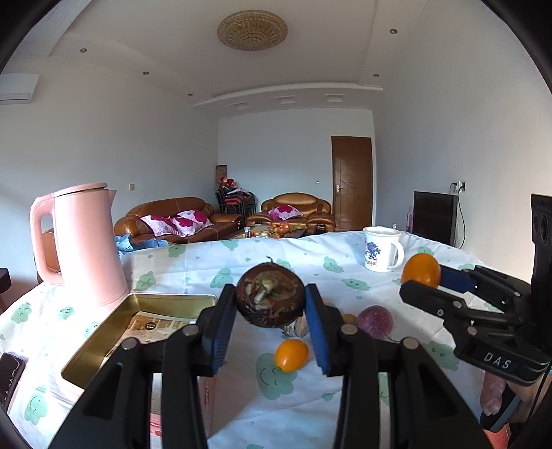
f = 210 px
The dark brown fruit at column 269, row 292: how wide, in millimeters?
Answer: approx. 35 mm
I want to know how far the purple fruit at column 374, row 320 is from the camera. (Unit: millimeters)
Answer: approx. 216 mm
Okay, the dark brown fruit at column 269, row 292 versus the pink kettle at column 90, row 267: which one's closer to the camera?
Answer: the dark brown fruit
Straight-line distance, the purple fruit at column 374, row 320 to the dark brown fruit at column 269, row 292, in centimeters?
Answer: approx. 18.4 cm
